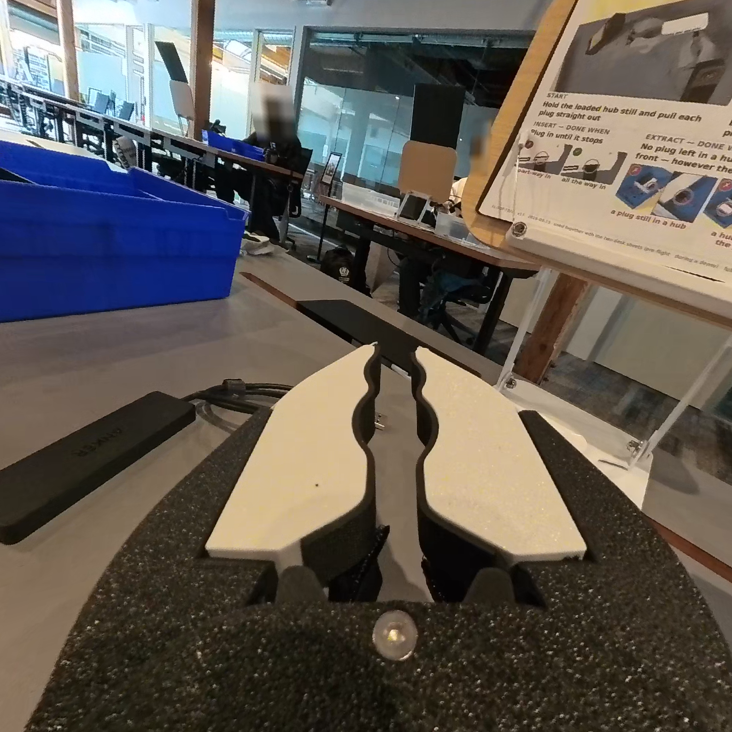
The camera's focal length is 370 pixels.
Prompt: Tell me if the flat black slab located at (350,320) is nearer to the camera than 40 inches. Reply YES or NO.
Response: YES

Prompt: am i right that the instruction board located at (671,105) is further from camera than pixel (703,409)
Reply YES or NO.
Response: NO

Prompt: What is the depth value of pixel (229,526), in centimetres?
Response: Maybe 6.7 centimetres.

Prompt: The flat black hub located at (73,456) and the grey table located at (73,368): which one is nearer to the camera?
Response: Should be the flat black hub.

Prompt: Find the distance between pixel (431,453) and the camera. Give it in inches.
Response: 3.1 inches from the camera.

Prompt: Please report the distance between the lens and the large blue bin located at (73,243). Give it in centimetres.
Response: Depth: 31.3 centimetres.

